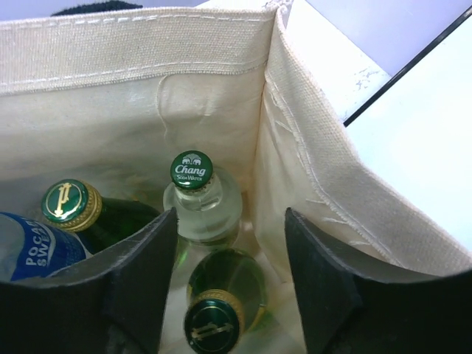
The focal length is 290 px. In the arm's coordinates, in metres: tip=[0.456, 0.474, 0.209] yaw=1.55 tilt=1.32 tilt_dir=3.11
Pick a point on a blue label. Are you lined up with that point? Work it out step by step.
Blue label: at (49, 250)
Going straight down, the gripper lands at: (230, 254)
Error right in the image ~ -0.117 m
Error up in the image ~ -0.007 m
Image right, in the arm's axes = (cos(yaw), sin(yaw)) = (cos(1.55), sin(1.55)) = (0.021, 1.000)
Image up, in the arm's axes = (-sin(yaw), cos(yaw)) = (-1.000, 0.021)
Move = error right * image right + error up * image up = -0.117 * (0.021, 1.000) + (-0.007) * (-1.000, 0.021) = (0.005, -0.117) m
Goal = tip + move = (0.456, 0.474) + (0.005, -0.117) = (0.461, 0.357) m
Distance to move = sqrt(0.005**2 + (-0.117)**2) = 0.117 m
Lined up (within 0.02 m)? 0.117 >= 0.02, so no
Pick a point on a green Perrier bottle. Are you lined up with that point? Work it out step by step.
Green Perrier bottle: at (74, 206)
Going straight down, the gripper lands at: (230, 254)
Error right in the image ~ -0.082 m
Error up in the image ~ 0.006 m
Image right, in the arm's axes = (cos(yaw), sin(yaw)) = (cos(1.55), sin(1.55)) = (0.021, 1.000)
Image up, in the arm's axes = (-sin(yaw), cos(yaw)) = (-1.000, 0.021)
Move = error right * image right + error up * image up = -0.082 * (0.021, 1.000) + 0.006 * (-1.000, 0.021) = (-0.008, -0.082) m
Goal = tip + move = (0.456, 0.474) + (-0.008, -0.082) = (0.448, 0.392) m
Distance to move = sqrt((-0.008)**2 + (-0.082)**2) = 0.082 m
Lined up (within 0.02 m)? 0.082 >= 0.02, so no
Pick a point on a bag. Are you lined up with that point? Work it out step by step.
Bag: at (108, 92)
Going straight down, the gripper lands at: (230, 254)
Error right in the image ~ -0.056 m
Error up in the image ~ 0.047 m
Image right, in the arm's axes = (cos(yaw), sin(yaw)) = (cos(1.55), sin(1.55)) = (0.021, 1.000)
Image up, in the arm's axes = (-sin(yaw), cos(yaw)) = (-1.000, 0.021)
Move = error right * image right + error up * image up = -0.056 * (0.021, 1.000) + 0.047 * (-1.000, 0.021) = (-0.048, -0.055) m
Goal = tip + move = (0.456, 0.474) + (-0.048, -0.055) = (0.408, 0.419) m
Distance to move = sqrt((-0.048)**2 + (-0.055)**2) = 0.073 m
Lined up (within 0.02 m)? 0.073 >= 0.02, so no
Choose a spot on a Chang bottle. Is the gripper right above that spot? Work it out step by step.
Chang bottle: at (203, 193)
Going straight down, the gripper lands at: (230, 254)
Error right in the image ~ -0.018 m
Error up in the image ~ 0.027 m
Image right, in the arm's axes = (cos(yaw), sin(yaw)) = (cos(1.55), sin(1.55)) = (0.021, 1.000)
Image up, in the arm's axes = (-sin(yaw), cos(yaw)) = (-1.000, 0.021)
Move = error right * image right + error up * image up = -0.018 * (0.021, 1.000) + 0.027 * (-1.000, 0.021) = (-0.027, -0.017) m
Goal = tip + move = (0.456, 0.474) + (-0.027, -0.017) = (0.429, 0.457) m
Distance to move = sqrt((-0.027)**2 + (-0.017)**2) = 0.032 m
Lined up (within 0.02 m)? 0.032 >= 0.02, so no
